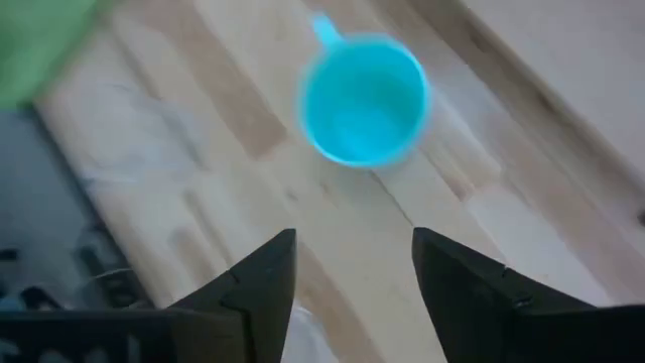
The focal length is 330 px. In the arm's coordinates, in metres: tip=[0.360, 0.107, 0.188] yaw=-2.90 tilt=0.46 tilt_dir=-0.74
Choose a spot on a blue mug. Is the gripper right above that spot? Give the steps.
Blue mug: at (364, 106)
Spot straight below the gripper: (392, 208)
Gap right in the image ≈ -0.023 m
Gap up in the image ≈ 0.090 m
Image right, in the arm's axes = (cos(yaw), sin(yaw)) = (cos(-2.90), sin(-2.90)) = (-0.971, -0.239)
Image up, in the arm's axes = (-sin(yaw), cos(yaw)) = (0.239, -0.971)
Move = gap right × image right + gap up × image up = -0.023 × (-0.971, -0.239) + 0.090 × (0.239, -0.971) = (0.044, -0.082) m
New position = tip + move = (0.360, 0.107) + (0.044, -0.082) = (0.404, 0.025) m
Length of the move = √(0.044² + (-0.082)²) = 0.093 m
Lined up (within 0.02 m)? 0.093 ≥ 0.02, so no
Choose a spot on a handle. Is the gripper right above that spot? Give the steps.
Handle: at (326, 30)
Spot straight below the gripper: (392, 208)
Gap right in the image ≈ -0.061 m
Gap up in the image ≈ 0.170 m
Image right, in the arm's axes = (cos(yaw), sin(yaw)) = (cos(-2.90), sin(-2.90)) = (-0.971, -0.239)
Image up, in the arm's axes = (-sin(yaw), cos(yaw)) = (0.239, -0.971)
Move = gap right × image right + gap up × image up = -0.061 × (-0.971, -0.239) + 0.170 × (0.239, -0.971) = (0.100, -0.150) m
New position = tip + move = (0.360, 0.107) + (0.100, -0.150) = (0.460, -0.043) m
Length of the move = √(0.100² + (-0.150)²) = 0.180 m
Lined up (within 0.02 m)? 0.180 ≥ 0.02, so no
